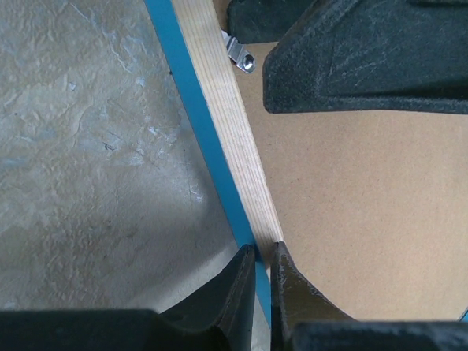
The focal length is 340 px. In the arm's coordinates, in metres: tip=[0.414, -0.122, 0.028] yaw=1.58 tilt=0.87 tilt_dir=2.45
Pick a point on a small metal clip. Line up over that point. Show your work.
Small metal clip: pixel (241, 57)
Spot straight below the gripper: (245, 239)
Gap right in the image: about -0.006 m
Gap up in the image: about 0.080 m
Image right, in the arm's axes = (cos(yaw), sin(yaw)) = (cos(1.58), sin(1.58)) = (-0.009, 1.000)
Image up, in the arm's axes = (-sin(yaw), cos(yaw)) = (-1.000, -0.009)
Move = gap right * image right + gap up * image up = -0.006 * (-0.009, 1.000) + 0.080 * (-1.000, -0.009) = (-0.080, -0.007) m
Target = tip + move = (0.414, -0.122) + (-0.080, -0.007) = (0.334, -0.129) m
Distance to move = sqrt((-0.080)^2 + (-0.007)^2) = 0.080 m
Lined up before moving (within 0.02 m)? 0.080 >= 0.02, so no
